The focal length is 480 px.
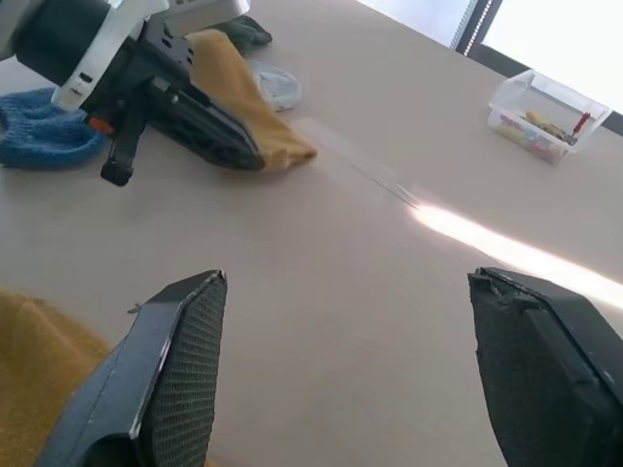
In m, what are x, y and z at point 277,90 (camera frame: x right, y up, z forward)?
(-0.030, 0.125, 0.415)

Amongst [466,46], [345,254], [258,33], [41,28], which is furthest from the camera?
[466,46]

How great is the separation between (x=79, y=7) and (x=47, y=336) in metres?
0.157

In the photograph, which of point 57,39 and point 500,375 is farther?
point 57,39

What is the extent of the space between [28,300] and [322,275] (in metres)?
0.150

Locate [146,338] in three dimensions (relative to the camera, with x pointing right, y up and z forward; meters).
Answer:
(-0.025, -0.016, 0.071)

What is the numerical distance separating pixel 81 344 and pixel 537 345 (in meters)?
0.184

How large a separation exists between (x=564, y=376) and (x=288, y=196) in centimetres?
27.0

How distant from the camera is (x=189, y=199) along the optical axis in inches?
11.68

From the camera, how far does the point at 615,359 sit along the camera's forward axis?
0.064 m

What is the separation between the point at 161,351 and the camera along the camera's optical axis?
68mm

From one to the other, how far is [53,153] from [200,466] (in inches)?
10.08

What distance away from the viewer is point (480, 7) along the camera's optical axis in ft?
2.620

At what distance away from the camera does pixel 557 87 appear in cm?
53.1

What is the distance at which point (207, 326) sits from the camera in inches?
3.51

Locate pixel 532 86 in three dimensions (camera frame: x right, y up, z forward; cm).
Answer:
(25.0, 16.6, 54.0)

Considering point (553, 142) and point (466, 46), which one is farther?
point (466, 46)

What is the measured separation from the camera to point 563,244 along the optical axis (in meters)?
0.377

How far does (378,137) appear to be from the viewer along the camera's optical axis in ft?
1.394

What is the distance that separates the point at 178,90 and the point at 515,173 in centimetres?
32.2

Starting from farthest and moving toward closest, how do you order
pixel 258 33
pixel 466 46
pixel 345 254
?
pixel 466 46 > pixel 258 33 > pixel 345 254

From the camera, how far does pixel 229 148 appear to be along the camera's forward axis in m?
0.305

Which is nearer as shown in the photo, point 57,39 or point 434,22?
point 57,39
